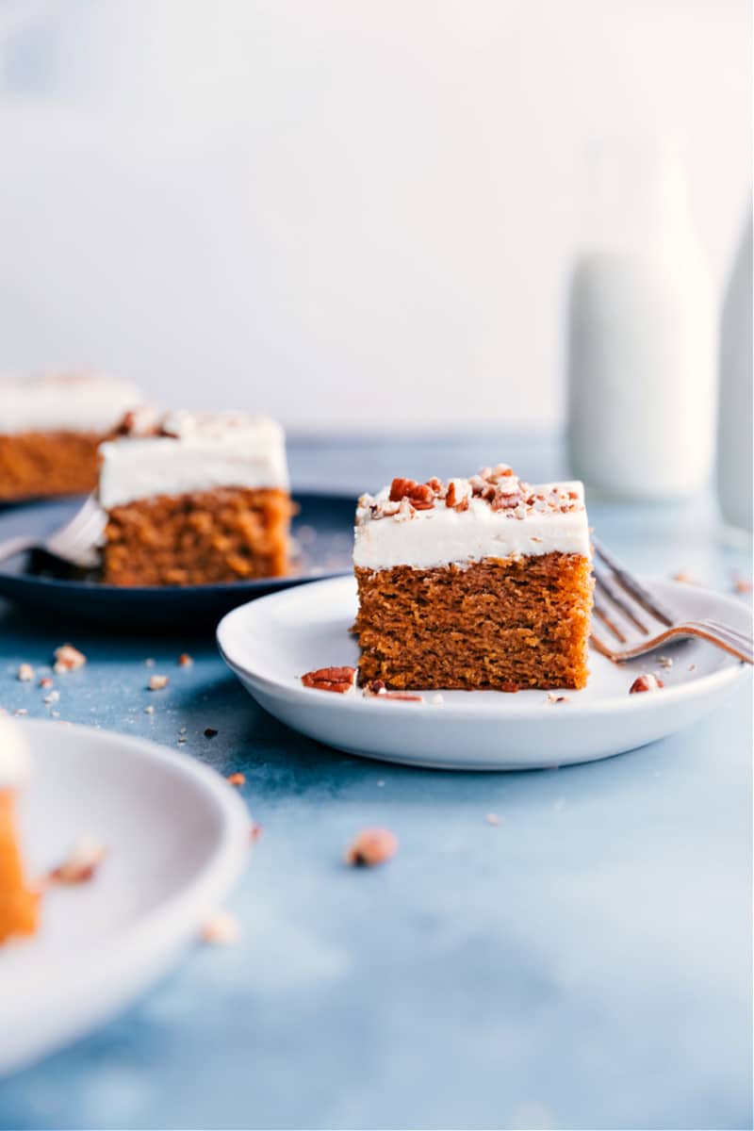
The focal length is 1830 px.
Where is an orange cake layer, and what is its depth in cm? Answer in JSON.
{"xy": [476, 623], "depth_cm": 47.3}
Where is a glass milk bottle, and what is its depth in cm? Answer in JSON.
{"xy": [640, 337], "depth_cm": 71.3}
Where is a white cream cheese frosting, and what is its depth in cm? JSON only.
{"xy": [471, 525], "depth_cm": 46.6}
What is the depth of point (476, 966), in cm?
36.6
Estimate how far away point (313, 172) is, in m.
0.970
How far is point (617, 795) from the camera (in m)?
0.424
